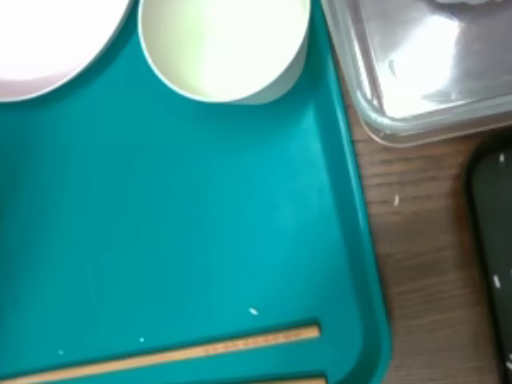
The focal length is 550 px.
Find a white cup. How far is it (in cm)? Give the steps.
Position in the image: (227, 0)
Edges: (139, 15), (308, 15)
Apparent size = 308 − 139 = 169 px
Actual size ≈ 7.5 cm
Depth = focal length × actual size ÷ apparent size = 550 × 7.5 ÷ 169 = 24.4 cm
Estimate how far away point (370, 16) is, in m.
0.299
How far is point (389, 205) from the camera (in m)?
0.307
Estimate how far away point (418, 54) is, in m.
0.294
